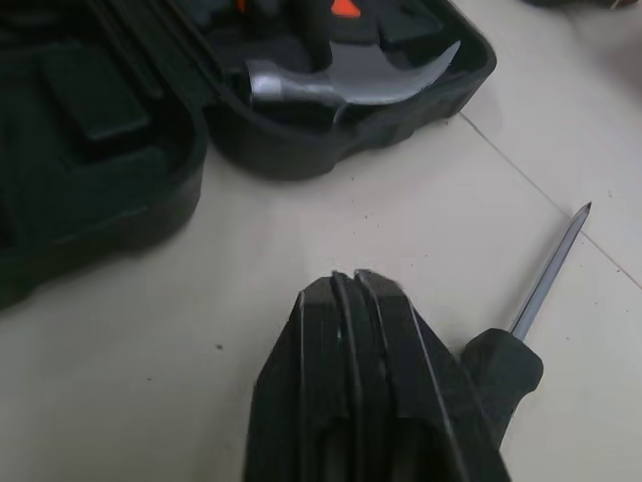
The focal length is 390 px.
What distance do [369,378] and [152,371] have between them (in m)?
0.071

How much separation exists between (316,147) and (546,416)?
0.118 m

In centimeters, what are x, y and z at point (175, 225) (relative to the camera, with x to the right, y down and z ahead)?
(-4.6, -0.6, 12.5)

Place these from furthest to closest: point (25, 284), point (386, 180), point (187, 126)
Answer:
point (386, 180) > point (187, 126) > point (25, 284)

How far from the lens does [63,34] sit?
148 mm

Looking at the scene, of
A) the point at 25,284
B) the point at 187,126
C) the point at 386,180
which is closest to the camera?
the point at 25,284

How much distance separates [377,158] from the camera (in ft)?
0.569

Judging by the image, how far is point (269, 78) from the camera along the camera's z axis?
5.60 inches

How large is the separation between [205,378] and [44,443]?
0.126 feet

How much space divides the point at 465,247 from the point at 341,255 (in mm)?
54

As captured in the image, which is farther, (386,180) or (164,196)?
(386,180)

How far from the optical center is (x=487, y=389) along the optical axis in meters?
0.112

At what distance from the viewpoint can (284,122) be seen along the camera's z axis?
5.89 inches

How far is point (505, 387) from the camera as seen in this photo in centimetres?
11.4

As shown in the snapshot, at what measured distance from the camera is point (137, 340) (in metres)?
0.109

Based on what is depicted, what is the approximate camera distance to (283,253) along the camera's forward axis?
0.445ft

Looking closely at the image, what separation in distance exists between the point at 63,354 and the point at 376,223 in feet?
0.359

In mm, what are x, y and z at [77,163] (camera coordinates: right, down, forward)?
(-77, -25, 124)

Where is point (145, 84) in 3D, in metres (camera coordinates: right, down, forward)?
(-0.059, -0.053, 0.132)

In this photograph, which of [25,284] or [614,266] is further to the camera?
[614,266]

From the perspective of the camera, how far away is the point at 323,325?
69mm

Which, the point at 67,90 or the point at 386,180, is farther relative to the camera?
the point at 386,180

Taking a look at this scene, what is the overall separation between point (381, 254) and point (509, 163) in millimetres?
99
